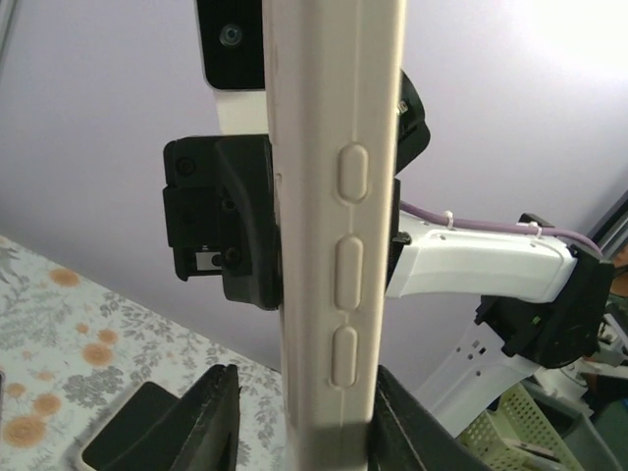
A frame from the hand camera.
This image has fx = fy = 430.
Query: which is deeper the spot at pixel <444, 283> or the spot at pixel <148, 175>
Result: The spot at pixel <148, 175>.
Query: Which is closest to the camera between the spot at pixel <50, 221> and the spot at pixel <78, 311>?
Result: The spot at pixel <78, 311>.
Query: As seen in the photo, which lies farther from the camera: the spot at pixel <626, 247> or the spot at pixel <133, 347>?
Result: The spot at pixel <626, 247>.
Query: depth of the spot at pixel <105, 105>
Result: 67.3 cm.
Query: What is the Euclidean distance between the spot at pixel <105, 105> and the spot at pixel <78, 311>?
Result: 33.3 cm.
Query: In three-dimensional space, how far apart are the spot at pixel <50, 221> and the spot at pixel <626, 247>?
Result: 103.2 cm.
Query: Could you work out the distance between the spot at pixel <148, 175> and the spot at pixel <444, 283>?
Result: 55.4 cm.
